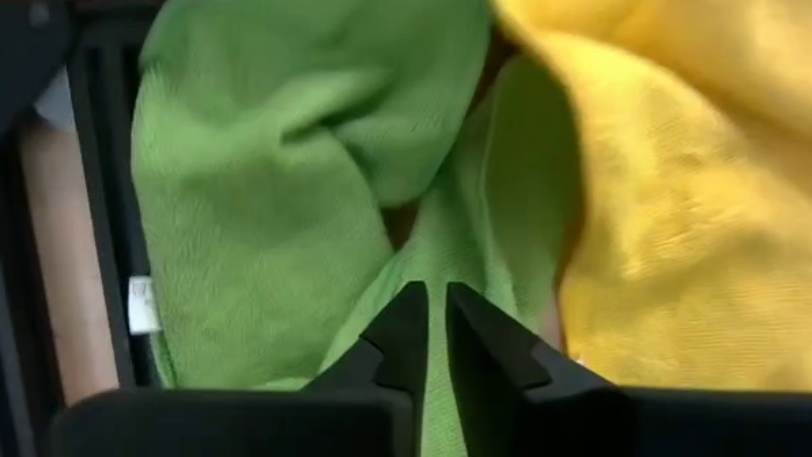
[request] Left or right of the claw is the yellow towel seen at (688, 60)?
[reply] Right
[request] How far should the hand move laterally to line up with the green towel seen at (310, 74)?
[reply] Left: 4.4 cm
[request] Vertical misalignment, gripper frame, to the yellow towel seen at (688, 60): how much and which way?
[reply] Up: 5.9 cm
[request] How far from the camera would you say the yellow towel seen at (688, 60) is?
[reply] Approximately 17.3 cm
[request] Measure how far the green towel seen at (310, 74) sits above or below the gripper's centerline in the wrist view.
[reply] Up: 5.4 cm
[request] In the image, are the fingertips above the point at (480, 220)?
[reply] No
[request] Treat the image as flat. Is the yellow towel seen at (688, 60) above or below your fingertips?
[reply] Above
